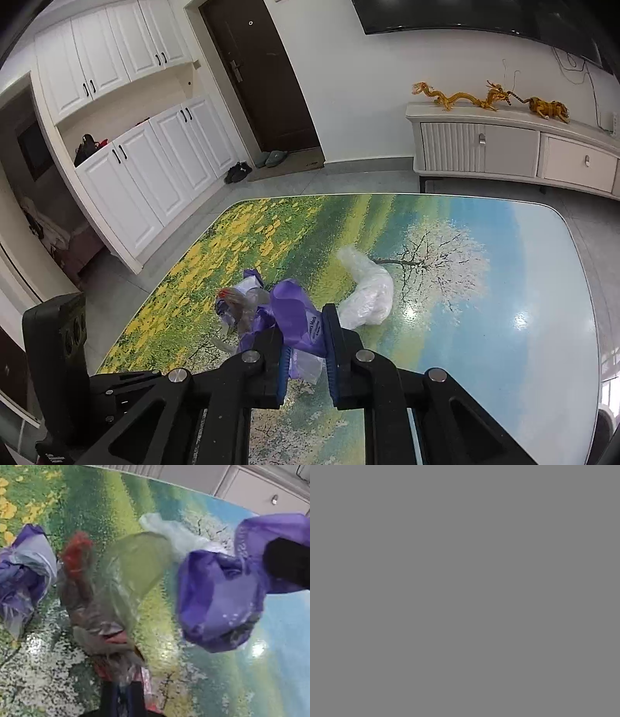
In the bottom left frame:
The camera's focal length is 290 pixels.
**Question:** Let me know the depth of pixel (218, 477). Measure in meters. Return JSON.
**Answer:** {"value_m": 1.191}

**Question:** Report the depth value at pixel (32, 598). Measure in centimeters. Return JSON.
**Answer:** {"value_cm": 14.6}

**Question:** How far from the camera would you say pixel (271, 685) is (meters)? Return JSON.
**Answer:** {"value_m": 0.185}

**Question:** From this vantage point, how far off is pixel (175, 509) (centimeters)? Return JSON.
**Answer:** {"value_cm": 31.3}

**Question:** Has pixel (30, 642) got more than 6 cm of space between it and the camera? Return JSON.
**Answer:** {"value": true}

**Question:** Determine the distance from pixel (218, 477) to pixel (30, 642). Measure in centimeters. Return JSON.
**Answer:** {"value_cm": 123.4}

